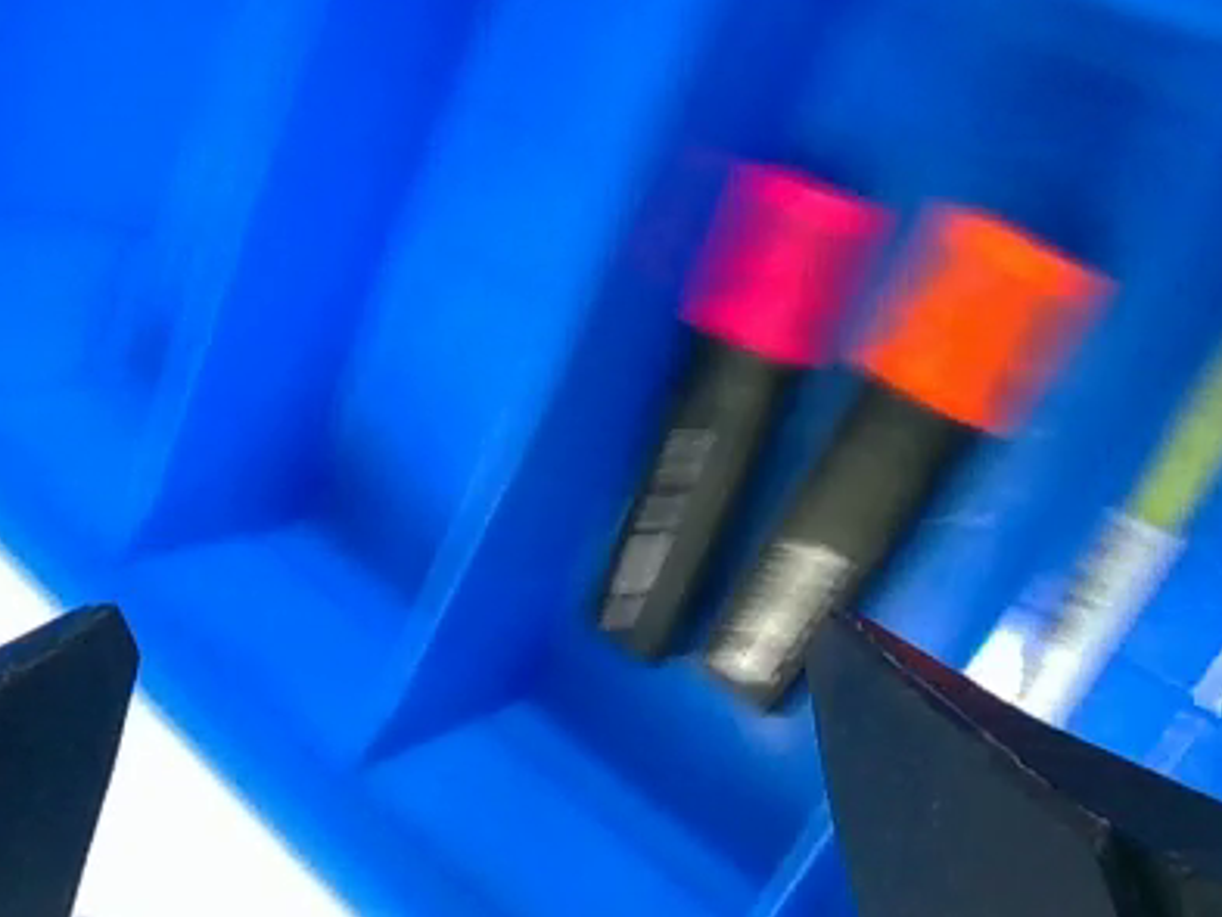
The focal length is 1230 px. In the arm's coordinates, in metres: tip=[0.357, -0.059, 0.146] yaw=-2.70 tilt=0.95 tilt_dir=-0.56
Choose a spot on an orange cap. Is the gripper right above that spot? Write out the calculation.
Orange cap: at (993, 309)
Spot straight below the gripper: (833, 532)
Gap right in the image ≈ 0.029 m
Gap up in the image ≈ 0.043 m
Image right, in the arm's axes = (cos(yaw), sin(yaw)) = (cos(-2.70), sin(-2.70)) = (-0.904, -0.427)
Image up, in the arm's axes = (-sin(yaw), cos(yaw)) = (0.427, -0.904)
Move = gap right * image right + gap up * image up = 0.029 * (-0.904, -0.427) + 0.043 * (0.427, -0.904) = (-0.008, -0.051) m
New position = tip + move = (0.357, -0.059) + (-0.008, -0.051) = (0.349, -0.110) m
Distance to move = sqrt((-0.008)^2 + (-0.051)^2) = 0.052 m
Lined up (within 0.02 m)? 0.052 >= 0.02, so no
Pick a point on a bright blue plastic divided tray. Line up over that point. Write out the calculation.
Bright blue plastic divided tray: at (349, 73)
Spot straight below the gripper: (833, 532)
Gap right in the image ≈ -0.096 m
Gap up in the image ≈ 0.093 m
Image right, in the arm's axes = (cos(yaw), sin(yaw)) = (cos(-2.70), sin(-2.70)) = (-0.904, -0.427)
Image up, in the arm's axes = (-sin(yaw), cos(yaw)) = (0.427, -0.904)
Move = gap right * image right + gap up * image up = -0.096 * (-0.904, -0.427) + 0.093 * (0.427, -0.904) = (0.126, -0.043) m
New position = tip + move = (0.357, -0.059) + (0.126, -0.043) = (0.483, -0.102) m
Distance to move = sqrt(0.126^2 + (-0.043)^2) = 0.133 m
Lined up before the move (within 0.02 m)? 0.133 >= 0.02, so no
